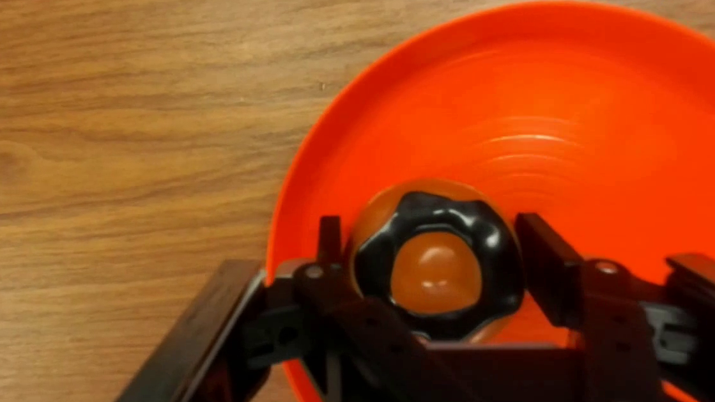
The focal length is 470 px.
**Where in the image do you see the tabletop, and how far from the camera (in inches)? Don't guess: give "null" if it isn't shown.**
(100,153), 7.8in

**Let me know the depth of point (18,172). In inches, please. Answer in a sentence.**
The distance from the camera to point (18,172) comes out to 7.9in.

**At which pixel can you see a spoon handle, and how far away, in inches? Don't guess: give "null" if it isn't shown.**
null

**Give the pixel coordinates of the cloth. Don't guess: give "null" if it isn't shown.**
null

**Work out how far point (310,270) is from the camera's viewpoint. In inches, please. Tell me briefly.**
The distance between the lens and point (310,270) is 4.8in.

